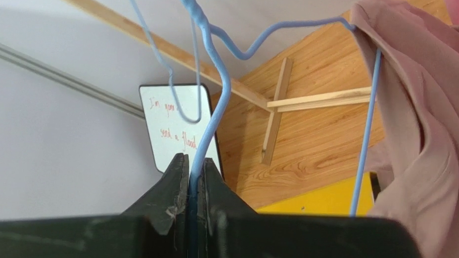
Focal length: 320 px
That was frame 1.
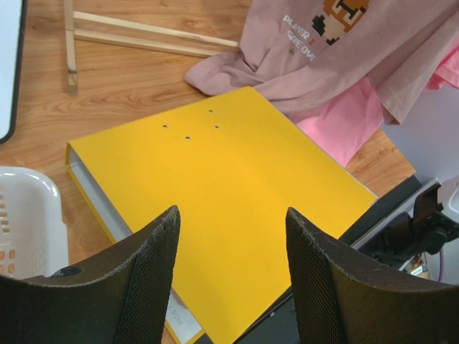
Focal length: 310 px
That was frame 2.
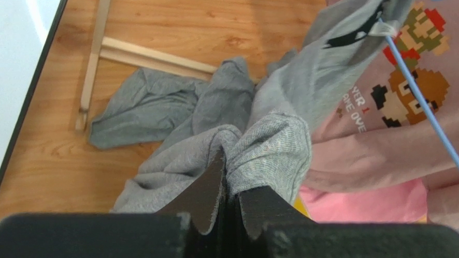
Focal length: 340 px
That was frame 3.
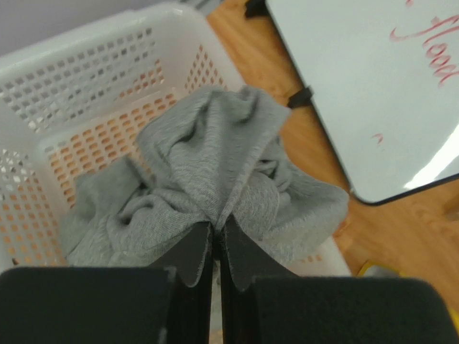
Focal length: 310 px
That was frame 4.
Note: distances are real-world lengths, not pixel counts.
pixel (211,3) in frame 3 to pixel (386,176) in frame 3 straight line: 46.4 centimetres
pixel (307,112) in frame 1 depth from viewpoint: 71.8 centimetres
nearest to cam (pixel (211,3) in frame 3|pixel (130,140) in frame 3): pixel (130,140) in frame 3
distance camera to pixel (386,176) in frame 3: 52.5 centimetres
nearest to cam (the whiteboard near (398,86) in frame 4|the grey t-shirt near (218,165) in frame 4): the grey t-shirt
